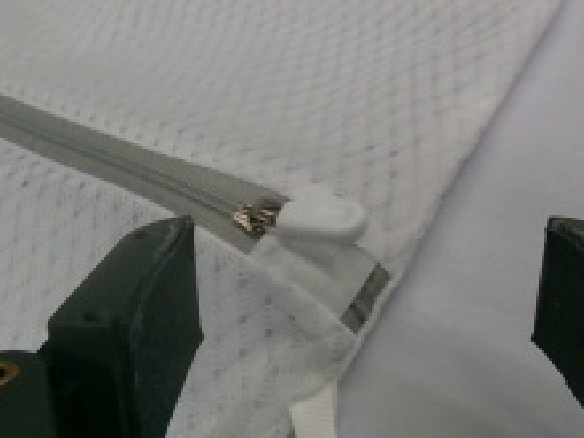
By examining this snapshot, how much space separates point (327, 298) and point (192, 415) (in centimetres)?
4.4

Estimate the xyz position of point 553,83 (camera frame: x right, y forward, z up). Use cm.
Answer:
(7.7, 16.5, 4.0)

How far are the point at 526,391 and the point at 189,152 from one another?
133 millimetres

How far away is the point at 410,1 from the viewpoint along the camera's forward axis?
212mm

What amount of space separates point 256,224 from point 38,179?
0.094m

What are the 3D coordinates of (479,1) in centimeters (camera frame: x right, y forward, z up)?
(6.6, 20.0, 7.6)

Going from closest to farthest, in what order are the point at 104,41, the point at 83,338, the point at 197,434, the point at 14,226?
the point at 83,338 < the point at 197,434 < the point at 14,226 < the point at 104,41

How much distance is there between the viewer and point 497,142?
157mm

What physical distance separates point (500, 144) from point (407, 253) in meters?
0.041

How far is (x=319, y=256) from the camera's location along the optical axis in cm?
16.2

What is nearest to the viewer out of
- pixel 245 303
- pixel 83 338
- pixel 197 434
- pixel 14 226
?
pixel 83 338

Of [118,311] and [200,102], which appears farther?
[200,102]

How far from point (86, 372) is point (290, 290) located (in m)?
0.089

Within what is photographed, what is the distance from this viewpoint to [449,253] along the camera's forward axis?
14.3 centimetres

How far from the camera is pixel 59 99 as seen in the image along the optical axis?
0.245 metres

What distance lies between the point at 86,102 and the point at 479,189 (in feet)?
0.535

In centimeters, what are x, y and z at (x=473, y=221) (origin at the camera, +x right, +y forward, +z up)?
(4.7, 14.5, -0.1)

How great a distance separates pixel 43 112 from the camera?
0.792 feet

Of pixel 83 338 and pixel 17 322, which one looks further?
pixel 17 322

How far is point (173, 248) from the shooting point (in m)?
0.092

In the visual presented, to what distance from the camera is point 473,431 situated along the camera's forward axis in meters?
0.120

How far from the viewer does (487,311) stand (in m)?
0.133
